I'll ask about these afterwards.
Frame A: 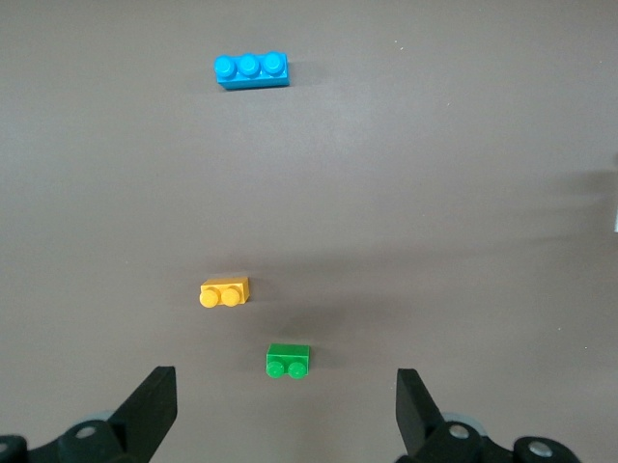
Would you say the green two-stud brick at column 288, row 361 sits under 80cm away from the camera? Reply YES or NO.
YES
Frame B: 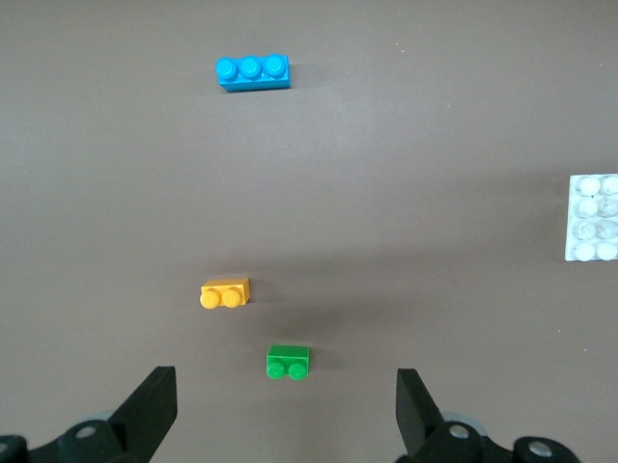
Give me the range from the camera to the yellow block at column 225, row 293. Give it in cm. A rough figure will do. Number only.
53
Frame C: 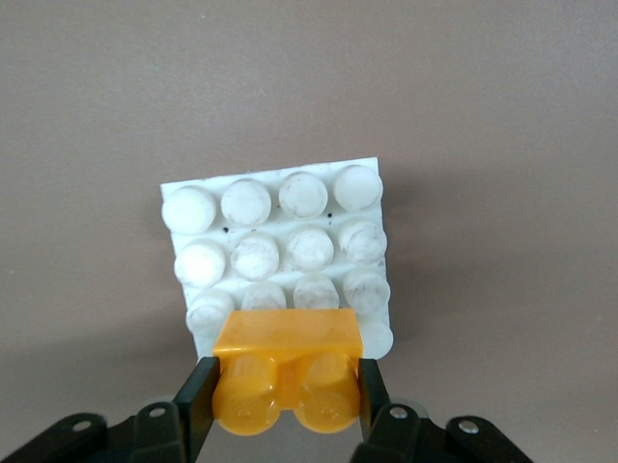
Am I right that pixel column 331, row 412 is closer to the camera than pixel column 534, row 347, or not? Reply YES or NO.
YES
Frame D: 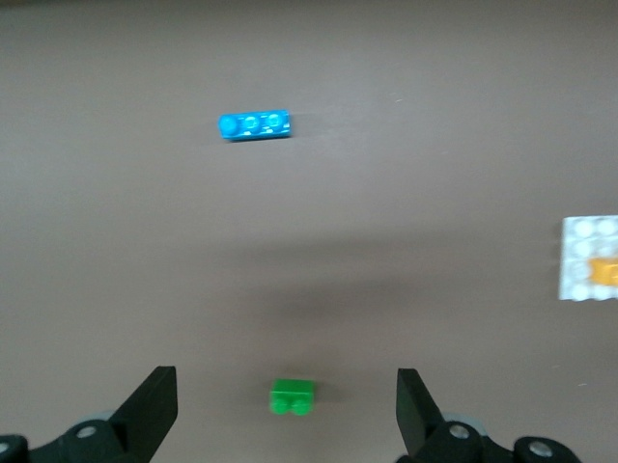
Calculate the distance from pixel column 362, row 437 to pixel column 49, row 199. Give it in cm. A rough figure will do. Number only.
64
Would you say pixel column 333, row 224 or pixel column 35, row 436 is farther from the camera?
pixel column 35, row 436
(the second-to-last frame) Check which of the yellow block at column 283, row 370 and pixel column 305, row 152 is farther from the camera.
pixel column 305, row 152
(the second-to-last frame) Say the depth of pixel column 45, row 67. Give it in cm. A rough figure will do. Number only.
20
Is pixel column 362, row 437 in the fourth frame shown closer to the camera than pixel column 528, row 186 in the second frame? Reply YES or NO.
NO
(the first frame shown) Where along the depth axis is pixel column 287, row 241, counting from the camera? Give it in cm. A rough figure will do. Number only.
57
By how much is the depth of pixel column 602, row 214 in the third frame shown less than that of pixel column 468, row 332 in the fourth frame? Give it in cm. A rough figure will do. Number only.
33
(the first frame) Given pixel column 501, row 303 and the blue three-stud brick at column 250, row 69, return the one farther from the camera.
pixel column 501, row 303
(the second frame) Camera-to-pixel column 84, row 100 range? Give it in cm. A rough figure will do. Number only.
54
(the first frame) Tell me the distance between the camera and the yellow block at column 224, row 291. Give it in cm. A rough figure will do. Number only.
53
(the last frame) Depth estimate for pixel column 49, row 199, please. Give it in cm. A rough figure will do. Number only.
59
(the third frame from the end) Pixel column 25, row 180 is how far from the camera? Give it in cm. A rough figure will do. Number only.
56
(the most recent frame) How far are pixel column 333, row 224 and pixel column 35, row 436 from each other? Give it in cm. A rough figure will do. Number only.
66
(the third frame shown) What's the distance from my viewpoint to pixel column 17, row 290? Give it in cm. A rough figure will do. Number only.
23
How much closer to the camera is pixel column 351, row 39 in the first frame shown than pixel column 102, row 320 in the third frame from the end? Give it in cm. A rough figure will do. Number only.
8
